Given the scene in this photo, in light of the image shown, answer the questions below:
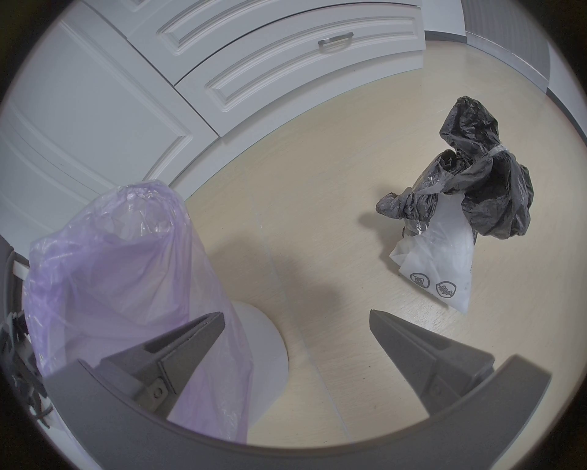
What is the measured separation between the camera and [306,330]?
206mm

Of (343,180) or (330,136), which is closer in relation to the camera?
(343,180)

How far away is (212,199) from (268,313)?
1.111 ft

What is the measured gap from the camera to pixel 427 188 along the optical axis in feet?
0.376

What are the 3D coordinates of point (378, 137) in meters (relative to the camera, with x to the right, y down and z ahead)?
(0.174, -0.202, 0.270)

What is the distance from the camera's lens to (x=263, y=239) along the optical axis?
29.0cm

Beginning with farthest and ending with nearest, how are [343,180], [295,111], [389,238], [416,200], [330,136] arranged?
[295,111] > [330,136] > [343,180] > [389,238] > [416,200]

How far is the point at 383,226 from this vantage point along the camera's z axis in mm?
215

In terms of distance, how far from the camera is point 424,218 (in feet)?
0.404

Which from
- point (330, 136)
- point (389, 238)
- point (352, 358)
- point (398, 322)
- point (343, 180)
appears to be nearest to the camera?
point (398, 322)

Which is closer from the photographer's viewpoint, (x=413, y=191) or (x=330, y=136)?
(x=413, y=191)

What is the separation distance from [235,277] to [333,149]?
1.064 feet

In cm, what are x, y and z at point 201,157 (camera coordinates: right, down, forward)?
(-26.9, -22.6, 39.1)

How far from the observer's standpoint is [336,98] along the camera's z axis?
374 millimetres

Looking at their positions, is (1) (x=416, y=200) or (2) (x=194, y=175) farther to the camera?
(2) (x=194, y=175)

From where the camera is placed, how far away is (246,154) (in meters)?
0.423

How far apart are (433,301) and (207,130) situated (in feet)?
1.869

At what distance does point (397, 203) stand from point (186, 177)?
0.539 meters

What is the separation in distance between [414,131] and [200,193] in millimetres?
590

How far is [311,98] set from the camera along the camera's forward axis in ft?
1.192

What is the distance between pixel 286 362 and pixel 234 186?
394 millimetres

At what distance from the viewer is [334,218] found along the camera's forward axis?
25.0 centimetres

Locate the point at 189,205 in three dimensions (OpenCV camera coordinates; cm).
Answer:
(-34.1, -10.0, 45.8)
